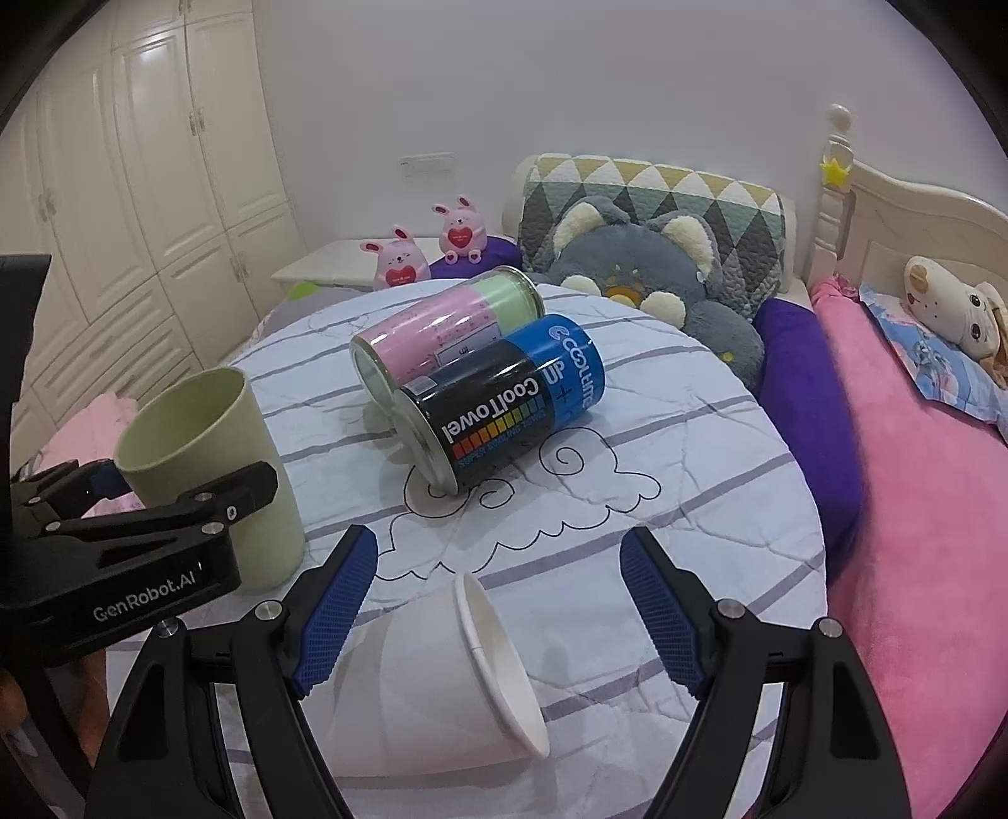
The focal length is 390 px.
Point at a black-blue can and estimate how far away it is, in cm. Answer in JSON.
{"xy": [467, 419], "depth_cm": 18.2}
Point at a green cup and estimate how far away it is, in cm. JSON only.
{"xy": [183, 416], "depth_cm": 15.3}
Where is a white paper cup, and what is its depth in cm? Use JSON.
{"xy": [432, 687], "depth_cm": 8.7}
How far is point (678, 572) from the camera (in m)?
0.09
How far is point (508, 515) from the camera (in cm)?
20.0
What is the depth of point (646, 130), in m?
0.74
